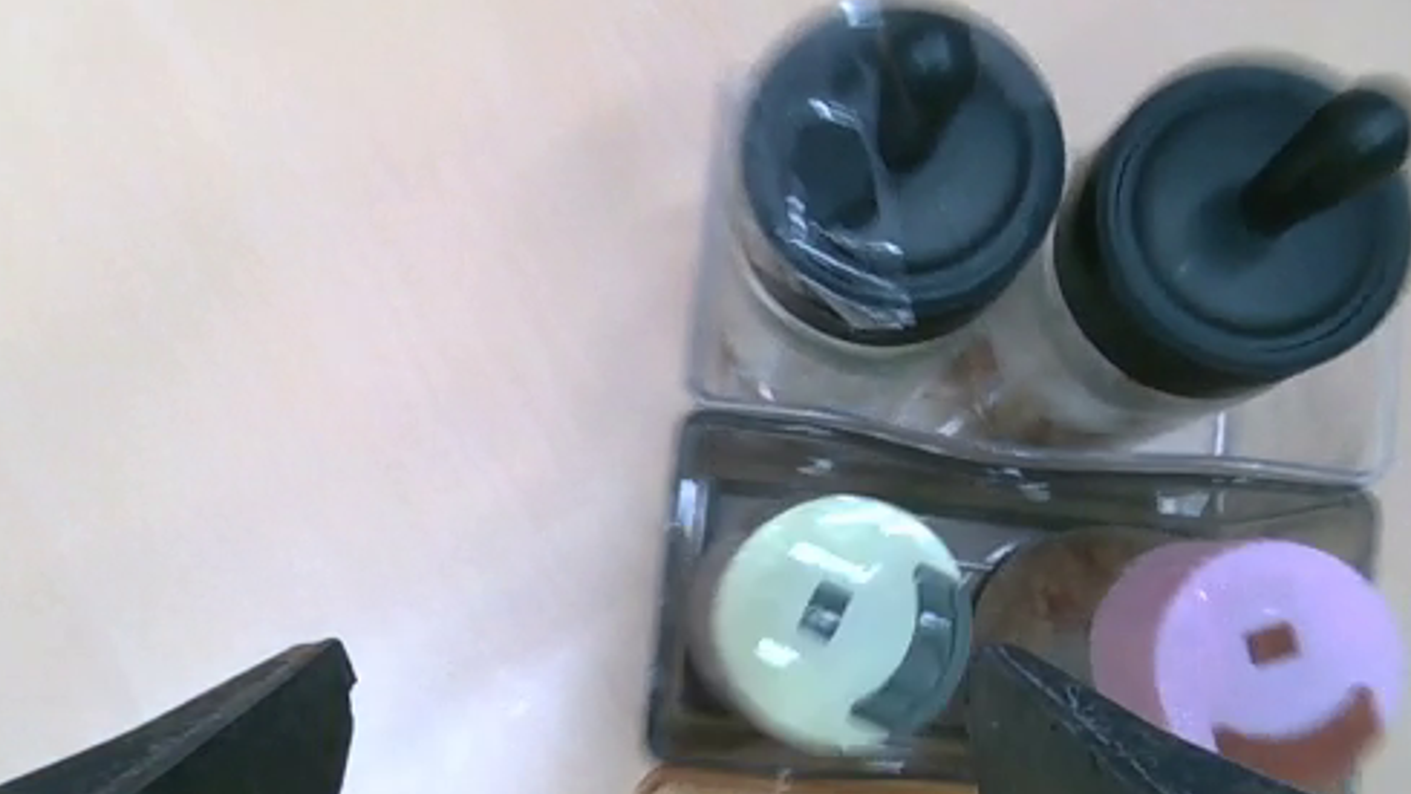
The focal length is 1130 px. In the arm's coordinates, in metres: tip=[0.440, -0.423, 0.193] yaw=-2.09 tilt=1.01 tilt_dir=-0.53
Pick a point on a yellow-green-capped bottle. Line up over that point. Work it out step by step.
Yellow-green-capped bottle: pixel (832, 619)
Where the gripper would land: (673, 671)
Offset right in the picture ≈ 0.031 m
Offset up in the picture ≈ 0.008 m
Picture right, in the arm's axes = (cos(yaw), sin(yaw)) = (cos(-2.09), sin(-2.09)) = (-0.496, -0.868)
Picture up, in the arm's axes = (-sin(yaw), cos(yaw)) = (0.868, -0.496)
Move = offset right * picture right + offset up * picture up = 0.031 * (-0.496, -0.868) + 0.008 * (0.868, -0.496) = (-0.008, -0.031) m
Target = tip + move = (0.440, -0.423) + (-0.008, -0.031) = (0.432, -0.454) m
Length of the move = sqrt((-0.008)^2 + (-0.031)^2) = 0.032 m
Lined up to begin with (within 0.02 m)? 0.032 >= 0.02, so no
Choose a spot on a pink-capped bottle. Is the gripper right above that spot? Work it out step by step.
Pink-capped bottle: pixel (1242, 648)
Where the gripper would land: (673, 671)
Offset right in the picture ≈ 0.109 m
Offset up in the picture ≈ 0.002 m
Picture right, in the arm's axes = (cos(yaw), sin(yaw)) = (cos(-2.09), sin(-2.09)) = (-0.496, -0.868)
Picture up, in the arm's axes = (-sin(yaw), cos(yaw)) = (0.868, -0.496)
Move = offset right * picture right + offset up * picture up = 0.109 * (-0.496, -0.868) + 0.002 * (0.868, -0.496) = (-0.052, -0.096) m
Target = tip + move = (0.440, -0.423) + (-0.052, -0.096) = (0.388, -0.519) m
Length of the move = sqrt((-0.052)^2 + (-0.096)^2) = 0.109 m
Lined up (within 0.02 m)? 0.109 >= 0.02, so no
